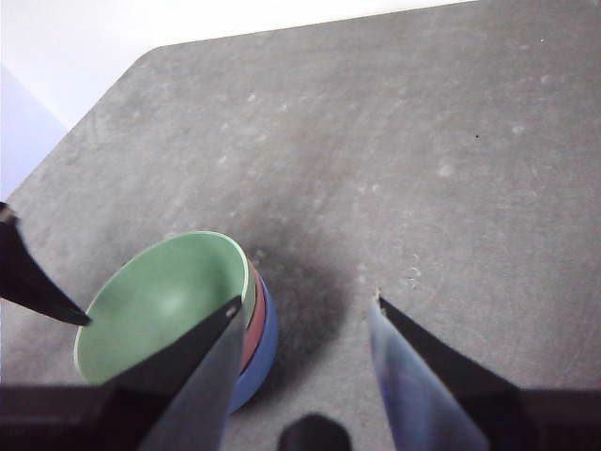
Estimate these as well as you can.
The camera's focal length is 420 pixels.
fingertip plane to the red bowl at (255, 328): 15.6 cm
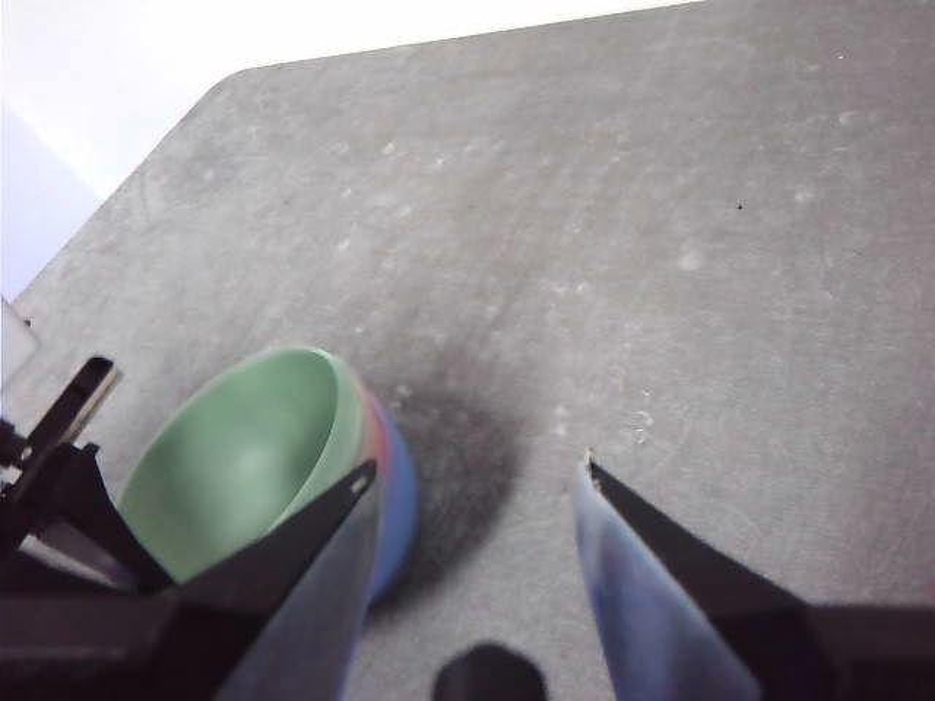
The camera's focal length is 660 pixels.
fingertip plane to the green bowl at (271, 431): 23.7 cm
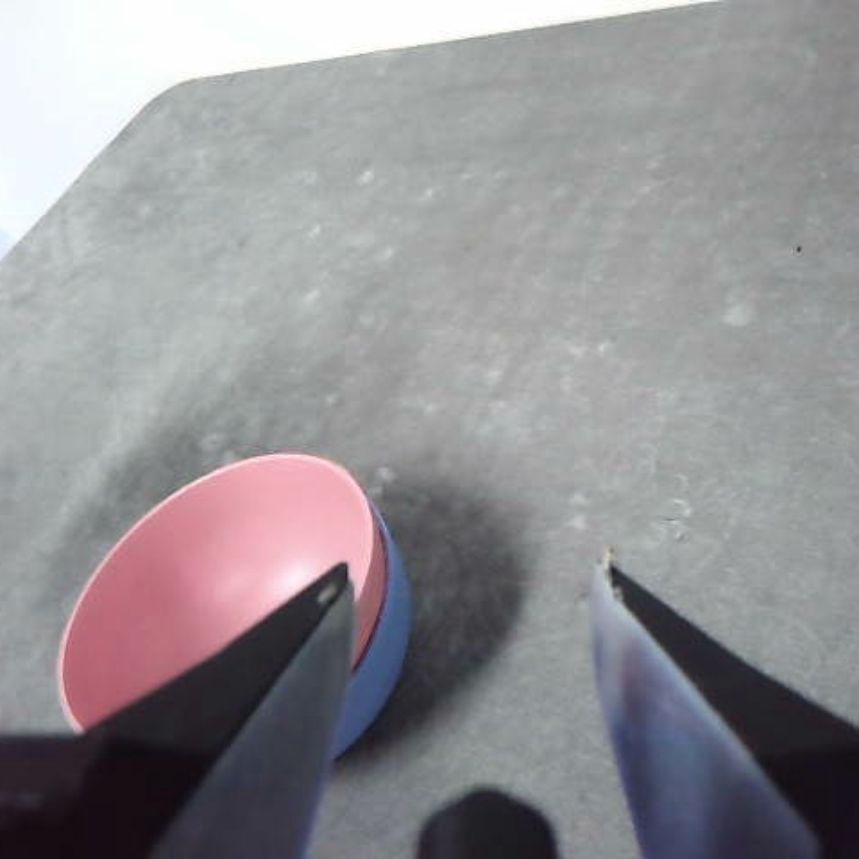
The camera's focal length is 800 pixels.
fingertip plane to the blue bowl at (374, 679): 16.1 cm
